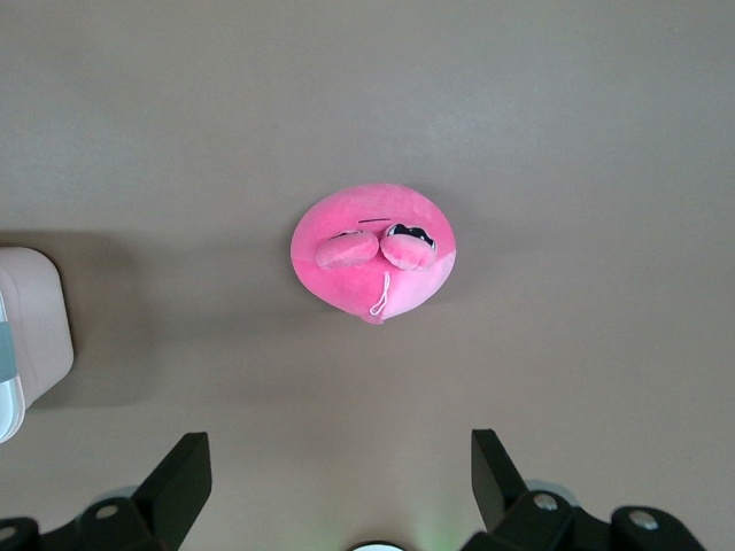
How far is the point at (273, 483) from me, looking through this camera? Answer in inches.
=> 26.7in
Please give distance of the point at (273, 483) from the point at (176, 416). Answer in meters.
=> 0.180m
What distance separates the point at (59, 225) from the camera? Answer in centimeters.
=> 58.9cm
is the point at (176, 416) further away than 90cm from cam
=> nope
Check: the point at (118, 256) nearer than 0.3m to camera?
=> nope
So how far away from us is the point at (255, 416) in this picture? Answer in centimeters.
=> 65.2cm
